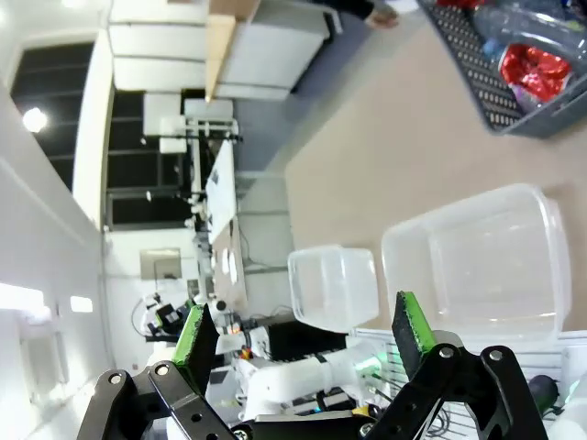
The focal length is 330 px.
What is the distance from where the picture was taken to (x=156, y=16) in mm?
2972

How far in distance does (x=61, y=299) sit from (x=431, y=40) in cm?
387.1

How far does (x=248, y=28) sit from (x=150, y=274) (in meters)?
3.84

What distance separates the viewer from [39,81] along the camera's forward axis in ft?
11.58

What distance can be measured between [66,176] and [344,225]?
446.8cm

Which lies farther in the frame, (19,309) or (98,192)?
(98,192)

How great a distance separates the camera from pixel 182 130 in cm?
462.1

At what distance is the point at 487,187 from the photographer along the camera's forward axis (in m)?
0.48

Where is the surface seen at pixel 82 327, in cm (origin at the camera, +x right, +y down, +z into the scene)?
(-261.3, 124.7, 339.3)

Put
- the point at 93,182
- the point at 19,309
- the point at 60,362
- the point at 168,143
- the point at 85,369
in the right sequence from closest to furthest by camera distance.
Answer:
the point at 19,309
the point at 60,362
the point at 85,369
the point at 93,182
the point at 168,143

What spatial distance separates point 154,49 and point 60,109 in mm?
1716

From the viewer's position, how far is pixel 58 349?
2.62 m

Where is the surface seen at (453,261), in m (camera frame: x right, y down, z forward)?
(0.289, 0.064, 0.554)

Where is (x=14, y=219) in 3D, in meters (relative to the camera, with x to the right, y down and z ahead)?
(-2.400, -0.061, 2.130)

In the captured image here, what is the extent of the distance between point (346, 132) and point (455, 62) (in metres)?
0.48

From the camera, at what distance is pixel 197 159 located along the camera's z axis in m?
4.62

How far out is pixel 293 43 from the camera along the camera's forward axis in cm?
237.9

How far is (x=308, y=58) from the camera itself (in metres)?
2.57

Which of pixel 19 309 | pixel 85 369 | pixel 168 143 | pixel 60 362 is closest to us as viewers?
pixel 19 309

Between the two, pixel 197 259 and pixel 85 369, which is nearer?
pixel 85 369

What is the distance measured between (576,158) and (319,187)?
0.75m

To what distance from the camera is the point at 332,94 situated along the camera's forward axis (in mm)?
2349

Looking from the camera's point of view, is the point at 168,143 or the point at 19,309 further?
the point at 168,143
